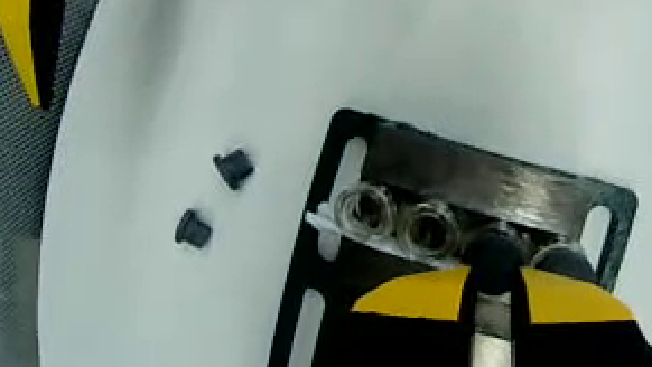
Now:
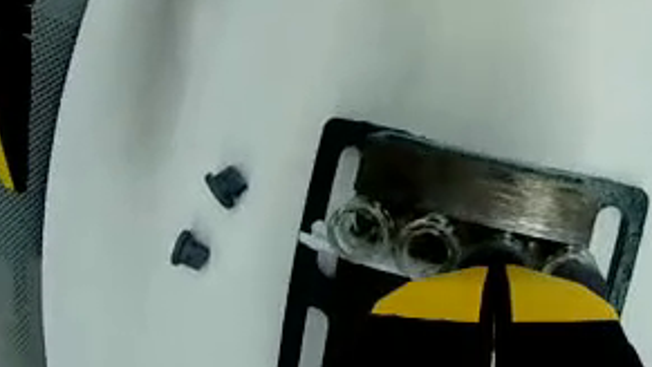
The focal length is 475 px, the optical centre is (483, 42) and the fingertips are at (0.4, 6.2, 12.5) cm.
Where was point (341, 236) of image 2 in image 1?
[345, 217]
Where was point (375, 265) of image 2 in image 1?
[377, 246]
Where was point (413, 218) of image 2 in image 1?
[415, 202]
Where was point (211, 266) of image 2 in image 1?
[212, 245]
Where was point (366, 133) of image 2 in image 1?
[372, 124]
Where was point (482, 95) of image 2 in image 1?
[482, 92]
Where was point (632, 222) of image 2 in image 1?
[621, 221]
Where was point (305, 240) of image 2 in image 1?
[310, 220]
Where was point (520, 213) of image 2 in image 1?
[517, 203]
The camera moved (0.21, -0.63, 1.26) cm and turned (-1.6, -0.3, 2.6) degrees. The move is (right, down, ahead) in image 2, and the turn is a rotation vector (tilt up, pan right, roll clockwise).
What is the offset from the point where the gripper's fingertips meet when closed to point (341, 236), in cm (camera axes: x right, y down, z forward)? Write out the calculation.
Same point in image 1: (345, 217)
Lens distortion: too large to triangulate
Estimated depth ≈ 13.8 cm
Right of the camera ≈ -4.5 cm
Down from the camera ≈ 6.2 cm
Offset = (right, down, depth) - fingertips = (-4.5, 6.2, 13.8) - (0.4, 6.2, 12.5) = (-4.9, 0.0, 1.3) cm
Between the fingers? maybe
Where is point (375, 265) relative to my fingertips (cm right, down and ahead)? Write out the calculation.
Same point in image 1: (377, 246)
Lens distortion: too large to triangulate
Estimated depth ≈ 13.7 cm
Right of the camera ≈ -3.5 cm
Down from the camera ≈ 7.1 cm
Offset = (right, down, depth) - fingertips = (-3.5, 7.1, 13.7) - (0.4, 6.2, 12.5) = (-3.9, 0.9, 1.2) cm
Between the fingers? maybe
